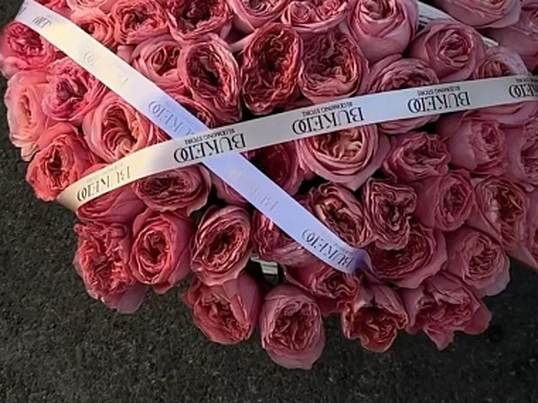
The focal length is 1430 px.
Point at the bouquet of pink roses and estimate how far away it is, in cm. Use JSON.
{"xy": [299, 75], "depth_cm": 100.7}
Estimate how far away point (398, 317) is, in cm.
104.7
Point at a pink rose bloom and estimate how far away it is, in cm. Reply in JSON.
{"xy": [26, 109], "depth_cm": 110.1}
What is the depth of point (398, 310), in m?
1.05
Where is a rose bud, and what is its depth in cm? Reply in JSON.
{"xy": [108, 266], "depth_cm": 106.1}
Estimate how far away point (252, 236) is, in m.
1.03
